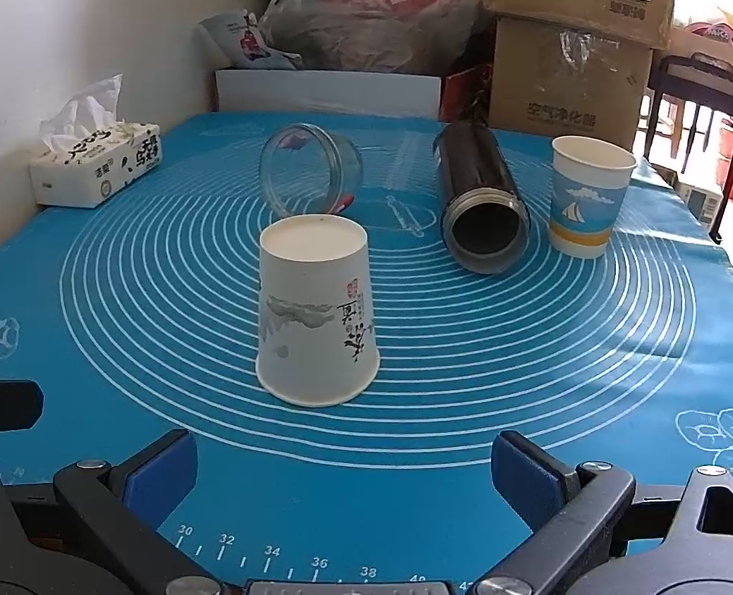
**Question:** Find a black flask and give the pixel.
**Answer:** (481, 194)

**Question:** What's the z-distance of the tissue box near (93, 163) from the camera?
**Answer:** 0.439 m

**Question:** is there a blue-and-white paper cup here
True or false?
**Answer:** True

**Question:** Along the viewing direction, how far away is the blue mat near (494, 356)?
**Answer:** 0.293 m

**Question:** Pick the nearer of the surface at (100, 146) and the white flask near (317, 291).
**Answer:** I can't tell, because I don't see any white flask.

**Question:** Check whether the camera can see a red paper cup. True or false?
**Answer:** False

